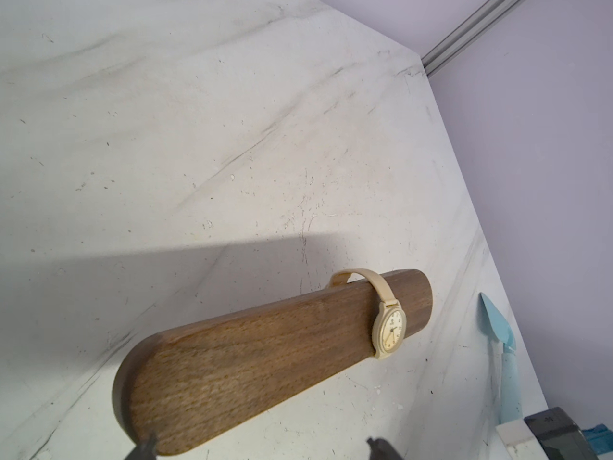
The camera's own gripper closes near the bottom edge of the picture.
Q: Distance from the jaw tips to the beige watch along the approach axis?
A: roughly 12.1 cm
Q: Does the beige watch appear on the right-hand side relative to the gripper? (yes/no)
A: yes
